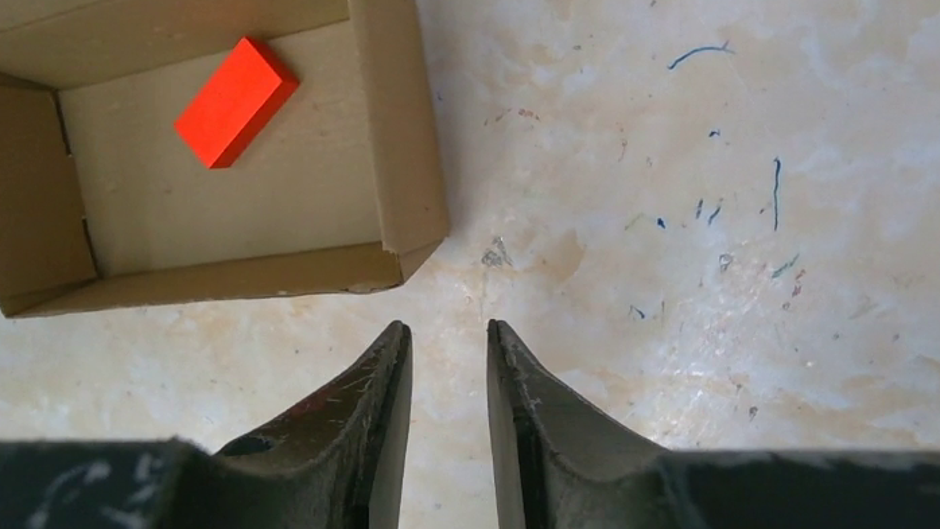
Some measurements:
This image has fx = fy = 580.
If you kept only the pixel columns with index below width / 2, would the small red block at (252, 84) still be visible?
yes
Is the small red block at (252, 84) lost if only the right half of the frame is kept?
yes
